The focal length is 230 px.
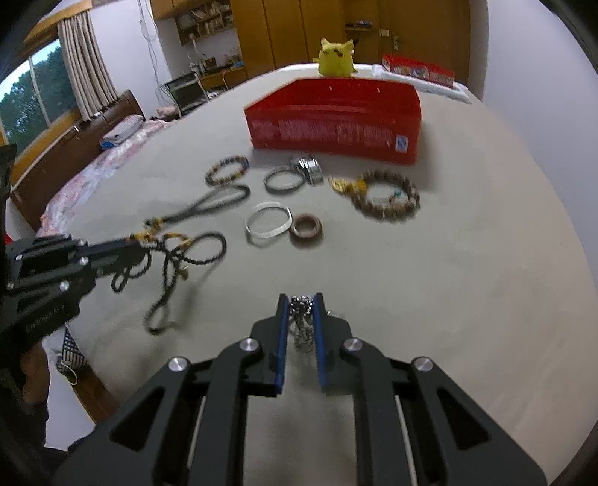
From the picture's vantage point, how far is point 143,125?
179.1cm

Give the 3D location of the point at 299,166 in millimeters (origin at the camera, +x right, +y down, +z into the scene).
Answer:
(0, -94, 274)

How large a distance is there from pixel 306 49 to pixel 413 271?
2.373m

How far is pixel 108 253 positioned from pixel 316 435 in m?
0.178

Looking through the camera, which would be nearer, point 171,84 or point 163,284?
point 163,284

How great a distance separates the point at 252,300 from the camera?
0.174 m

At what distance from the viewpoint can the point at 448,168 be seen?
0.840 ft

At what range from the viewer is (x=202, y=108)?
0.612 meters

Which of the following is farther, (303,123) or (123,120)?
(123,120)

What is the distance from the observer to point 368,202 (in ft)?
0.707

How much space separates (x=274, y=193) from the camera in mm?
255

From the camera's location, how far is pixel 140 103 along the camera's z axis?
1.942 metres

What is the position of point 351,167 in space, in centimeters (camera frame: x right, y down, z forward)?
(6.5, -9.3, 27.2)

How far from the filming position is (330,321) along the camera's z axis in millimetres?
99

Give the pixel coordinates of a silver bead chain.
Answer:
[302, 318]

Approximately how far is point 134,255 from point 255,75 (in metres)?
2.646

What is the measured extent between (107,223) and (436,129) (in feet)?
1.998

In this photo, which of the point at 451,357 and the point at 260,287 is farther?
the point at 260,287

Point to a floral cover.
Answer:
(104, 168)
